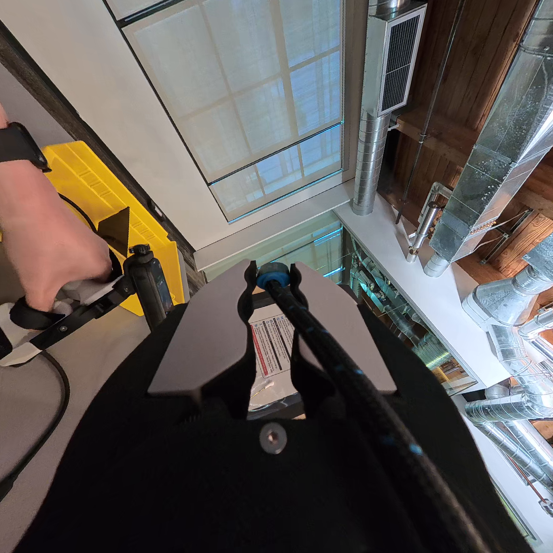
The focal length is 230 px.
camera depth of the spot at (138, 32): 6.4 ft
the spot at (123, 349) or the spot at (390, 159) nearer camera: the spot at (123, 349)
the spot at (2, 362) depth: 0.8 ft
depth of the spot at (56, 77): 6.3 ft
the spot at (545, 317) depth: 6.0 ft
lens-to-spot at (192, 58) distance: 7.2 ft
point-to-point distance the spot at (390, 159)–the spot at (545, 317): 8.7 ft
